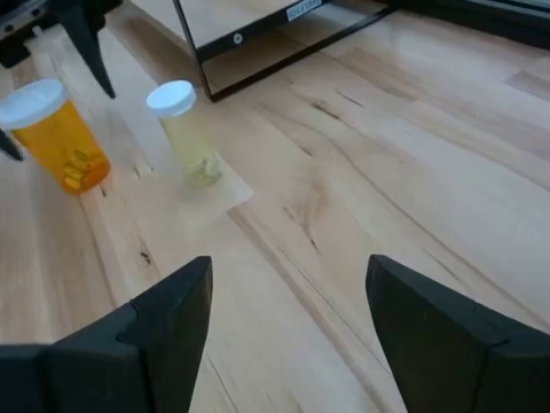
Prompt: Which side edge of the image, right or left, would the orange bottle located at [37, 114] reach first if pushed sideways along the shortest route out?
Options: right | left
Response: left

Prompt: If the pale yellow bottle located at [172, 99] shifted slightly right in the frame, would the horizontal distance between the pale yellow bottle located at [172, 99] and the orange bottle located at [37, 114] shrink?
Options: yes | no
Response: no

